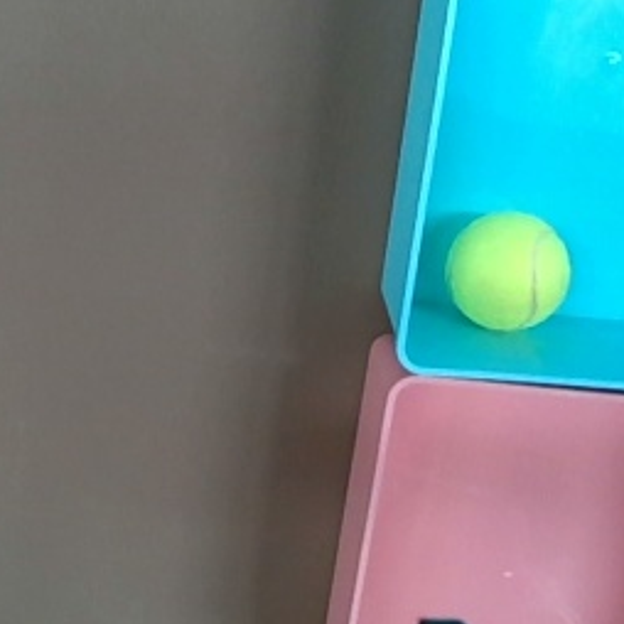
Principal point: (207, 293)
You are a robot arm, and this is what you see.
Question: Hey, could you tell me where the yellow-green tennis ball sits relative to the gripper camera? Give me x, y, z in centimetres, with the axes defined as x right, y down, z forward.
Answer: 16.1, -1.2, 50.5

